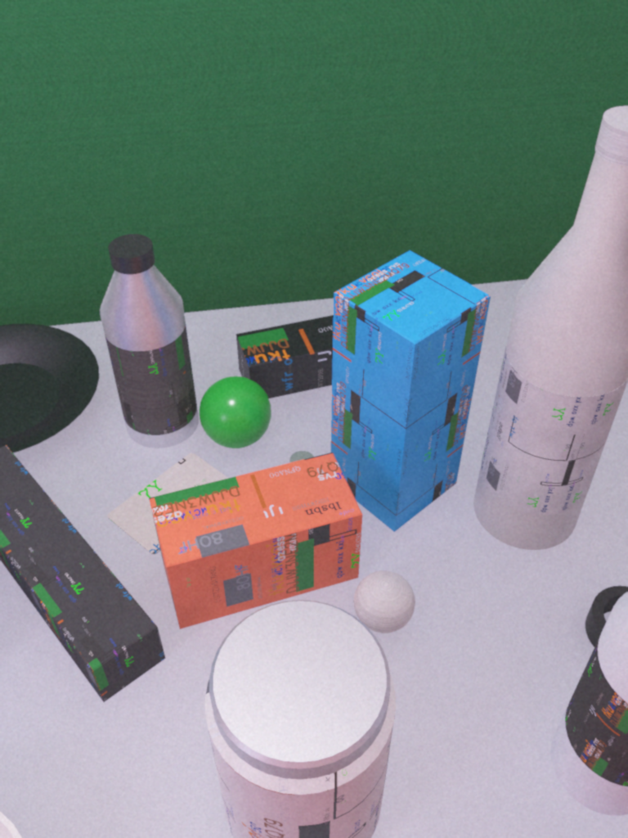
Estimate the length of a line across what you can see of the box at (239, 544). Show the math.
True size ≈ 12.6 cm
Edge pixels: (164, 563), (361, 514)
Size in pixels = sqrt((361 - 164)^2 + (563 - 514)^2) = 203 px
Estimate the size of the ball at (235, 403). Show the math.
True size ≈ 5.5 cm
Edge pixels: (235, 376), (235, 448)
Size in pixels = 448 - 376 = 72 px
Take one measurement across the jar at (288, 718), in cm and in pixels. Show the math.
True size ≈ 8.5 cm
Edge pixels: (206, 718), (393, 718)
Size in pixels = 393 - 206 = 187 px
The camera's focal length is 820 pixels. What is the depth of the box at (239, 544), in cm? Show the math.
Distance = focal length * true size / size in pixels = 820 * 12.6 / 203 = 50.9 cm
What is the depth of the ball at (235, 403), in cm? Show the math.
Distance = focal length * true size / size in pixels = 820 * 5.5 / 72 = 62.6 cm
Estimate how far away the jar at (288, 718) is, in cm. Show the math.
Distance = focal length * true size / size in pixels = 820 * 8.5 / 187 = 37.3 cm
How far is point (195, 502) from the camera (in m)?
0.529
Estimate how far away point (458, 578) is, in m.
0.572
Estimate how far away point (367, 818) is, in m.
0.412
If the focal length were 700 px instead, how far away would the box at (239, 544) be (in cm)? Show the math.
Distance = focal length * true size / size in pixels = 700 * 12.6 / 203 = 43.4 cm
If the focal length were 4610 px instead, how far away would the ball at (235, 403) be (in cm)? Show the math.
Distance = focal length * true size / size in pixels = 4610 * 5.5 / 72 = 352.2 cm
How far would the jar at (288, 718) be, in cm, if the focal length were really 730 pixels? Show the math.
Distance = focal length * true size / size in pixels = 730 * 8.5 / 187 = 33.2 cm
